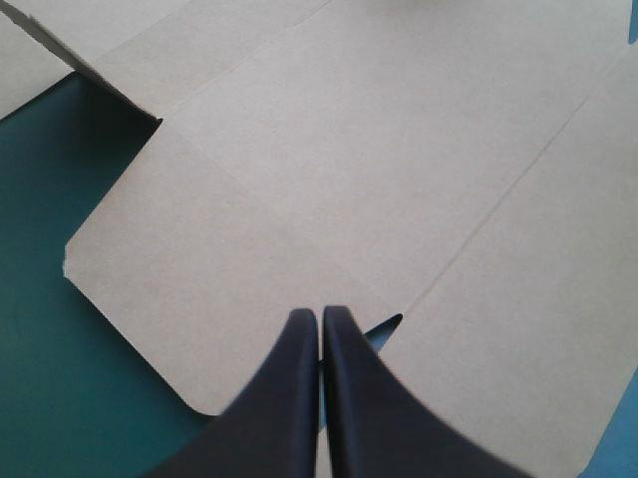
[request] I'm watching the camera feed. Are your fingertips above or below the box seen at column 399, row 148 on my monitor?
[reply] below
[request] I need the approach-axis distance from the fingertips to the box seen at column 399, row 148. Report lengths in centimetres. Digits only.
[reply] 23.1
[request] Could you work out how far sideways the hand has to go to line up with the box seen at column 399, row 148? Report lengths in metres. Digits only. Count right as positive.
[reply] 0.058
